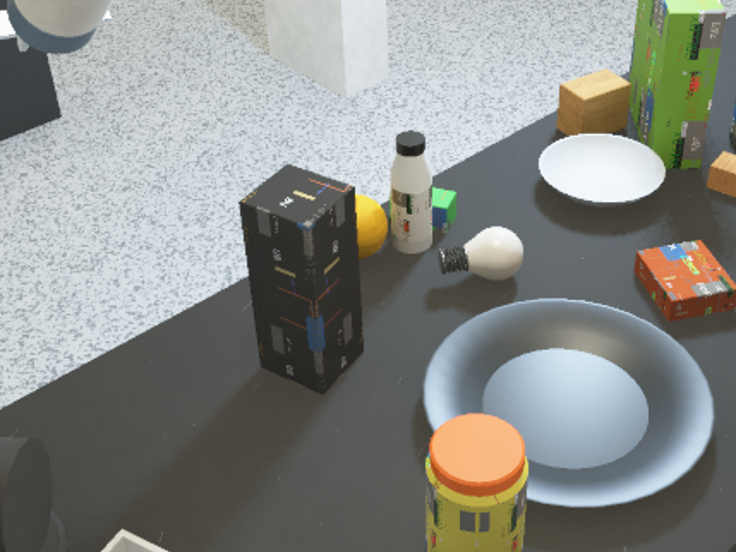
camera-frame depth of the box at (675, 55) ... 46.2 inches
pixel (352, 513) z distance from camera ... 35.2 inches
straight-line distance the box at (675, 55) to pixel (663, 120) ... 3.3 inches
